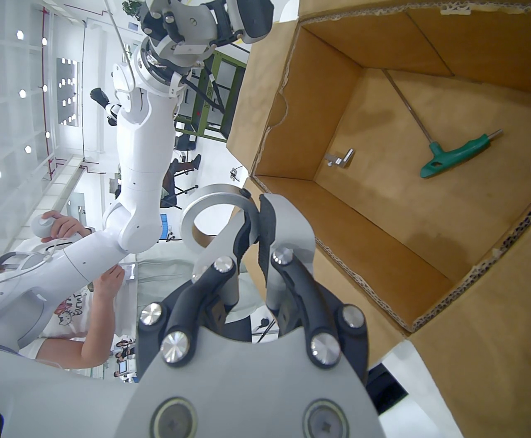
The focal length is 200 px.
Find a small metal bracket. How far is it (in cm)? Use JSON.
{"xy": [334, 160], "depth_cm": 35.5}
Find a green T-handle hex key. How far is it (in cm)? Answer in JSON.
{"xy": [443, 160], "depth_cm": 22.7}
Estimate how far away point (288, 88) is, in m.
0.294
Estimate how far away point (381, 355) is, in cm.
16.3
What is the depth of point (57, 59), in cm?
439.0
